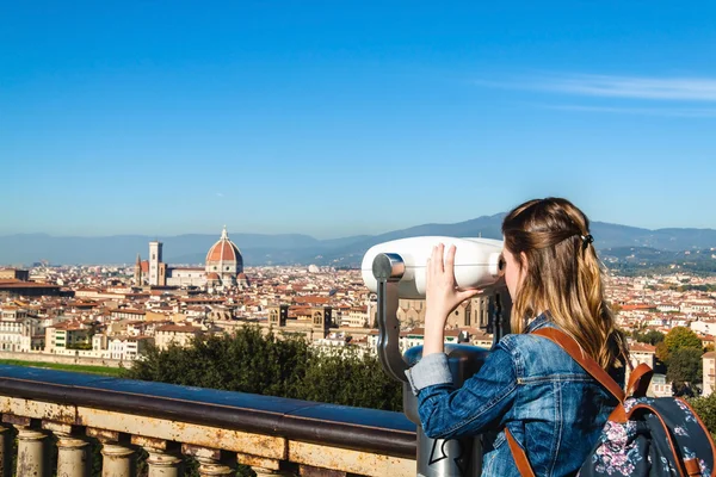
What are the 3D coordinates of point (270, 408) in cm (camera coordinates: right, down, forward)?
(-17, 33, 175)

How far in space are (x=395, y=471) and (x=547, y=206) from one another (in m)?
0.63

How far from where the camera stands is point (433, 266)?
1.20m

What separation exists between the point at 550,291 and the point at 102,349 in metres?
53.5

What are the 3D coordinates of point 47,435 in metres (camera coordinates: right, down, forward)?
(-0.72, 0.46, 2.07)

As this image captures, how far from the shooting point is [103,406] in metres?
1.92

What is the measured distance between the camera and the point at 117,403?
6.23 ft

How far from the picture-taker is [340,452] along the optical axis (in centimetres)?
165

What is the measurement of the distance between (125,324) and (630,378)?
187 ft

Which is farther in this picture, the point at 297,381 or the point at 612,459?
the point at 297,381

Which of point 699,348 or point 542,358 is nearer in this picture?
point 542,358

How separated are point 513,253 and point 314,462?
697mm

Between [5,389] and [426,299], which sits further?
[5,389]

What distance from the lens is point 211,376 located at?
39.8 feet

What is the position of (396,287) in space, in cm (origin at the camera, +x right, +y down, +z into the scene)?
(5, 7, 122)

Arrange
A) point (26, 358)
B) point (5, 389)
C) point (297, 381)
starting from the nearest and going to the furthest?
point (5, 389), point (297, 381), point (26, 358)

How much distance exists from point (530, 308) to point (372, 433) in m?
0.53

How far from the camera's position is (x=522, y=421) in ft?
3.58

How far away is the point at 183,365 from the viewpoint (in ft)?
42.7

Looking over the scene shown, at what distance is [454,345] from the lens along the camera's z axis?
4.18 feet

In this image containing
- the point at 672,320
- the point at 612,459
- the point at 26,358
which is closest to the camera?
the point at 612,459

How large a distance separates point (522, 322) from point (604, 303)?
108mm

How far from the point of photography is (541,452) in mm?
1080
